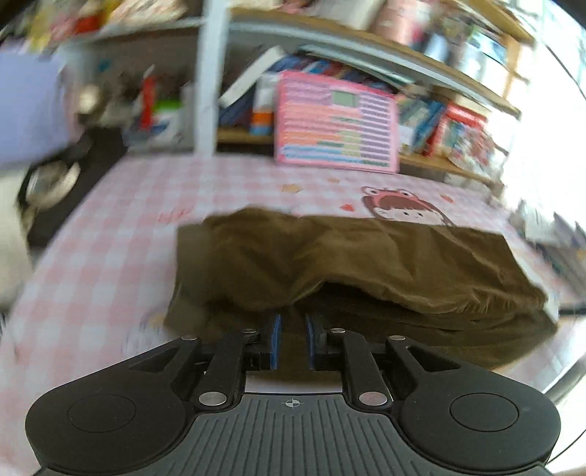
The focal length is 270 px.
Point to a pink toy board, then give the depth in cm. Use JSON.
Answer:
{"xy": [335, 123], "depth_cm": 55.6}

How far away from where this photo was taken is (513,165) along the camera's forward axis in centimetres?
67.4

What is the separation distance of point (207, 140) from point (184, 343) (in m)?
0.537

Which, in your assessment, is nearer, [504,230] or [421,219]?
[421,219]

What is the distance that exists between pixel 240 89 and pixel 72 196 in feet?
1.198

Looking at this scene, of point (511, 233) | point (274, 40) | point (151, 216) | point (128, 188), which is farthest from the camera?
point (274, 40)

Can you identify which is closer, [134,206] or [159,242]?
[159,242]

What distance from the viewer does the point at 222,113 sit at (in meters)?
0.565

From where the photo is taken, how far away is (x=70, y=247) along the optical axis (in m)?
0.263

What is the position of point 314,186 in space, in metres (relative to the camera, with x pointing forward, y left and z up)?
(0.490, -0.037, 0.122)

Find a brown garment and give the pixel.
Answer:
(366, 264)

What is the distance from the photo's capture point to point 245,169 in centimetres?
50.2

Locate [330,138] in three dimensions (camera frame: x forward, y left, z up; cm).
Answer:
(56.0, -8.0, 25.0)

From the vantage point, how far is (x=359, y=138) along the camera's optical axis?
0.582m

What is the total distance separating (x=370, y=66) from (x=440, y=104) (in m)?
0.289

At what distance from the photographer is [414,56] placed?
0.477 metres

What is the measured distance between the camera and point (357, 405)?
0.187ft

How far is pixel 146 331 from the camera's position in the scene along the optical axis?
208 mm

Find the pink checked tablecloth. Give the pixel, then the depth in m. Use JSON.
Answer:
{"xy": [110, 256], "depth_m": 0.266}

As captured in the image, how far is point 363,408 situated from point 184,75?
0.795 metres
